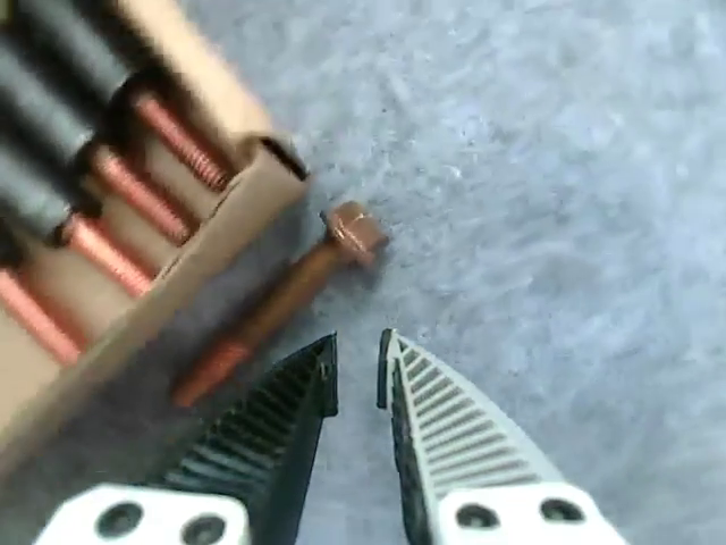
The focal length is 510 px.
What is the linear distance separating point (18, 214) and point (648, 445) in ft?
0.600

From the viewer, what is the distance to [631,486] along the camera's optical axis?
0.149 meters

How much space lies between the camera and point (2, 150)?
0.421ft

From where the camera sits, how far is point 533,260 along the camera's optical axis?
0.476 ft

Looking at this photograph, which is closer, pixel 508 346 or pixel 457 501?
pixel 457 501

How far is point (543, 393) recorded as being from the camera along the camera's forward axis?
0.148 meters

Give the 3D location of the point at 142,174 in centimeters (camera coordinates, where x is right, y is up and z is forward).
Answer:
(-5.9, 2.6, 13.7)

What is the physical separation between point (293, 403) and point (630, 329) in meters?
0.099

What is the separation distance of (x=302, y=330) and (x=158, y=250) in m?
0.046

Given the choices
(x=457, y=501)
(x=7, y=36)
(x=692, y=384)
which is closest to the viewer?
(x=457, y=501)

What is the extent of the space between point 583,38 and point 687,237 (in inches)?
2.46

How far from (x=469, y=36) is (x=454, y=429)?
104 millimetres

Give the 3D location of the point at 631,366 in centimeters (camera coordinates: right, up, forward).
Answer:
(7.7, -2.7, 14.7)

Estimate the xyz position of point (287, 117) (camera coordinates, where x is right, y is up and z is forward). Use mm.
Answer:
(-21, 43, 142)

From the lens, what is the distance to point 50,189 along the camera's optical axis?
13.0 centimetres

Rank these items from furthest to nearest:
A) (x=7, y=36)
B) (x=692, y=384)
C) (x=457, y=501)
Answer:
(x=692, y=384)
(x=7, y=36)
(x=457, y=501)

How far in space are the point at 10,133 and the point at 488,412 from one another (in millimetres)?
133

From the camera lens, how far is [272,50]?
140 mm

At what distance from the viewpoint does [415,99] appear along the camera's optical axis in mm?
142

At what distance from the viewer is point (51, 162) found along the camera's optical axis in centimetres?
13.2

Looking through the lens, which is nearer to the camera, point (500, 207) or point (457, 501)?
point (457, 501)

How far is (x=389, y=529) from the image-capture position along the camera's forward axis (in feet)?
0.498
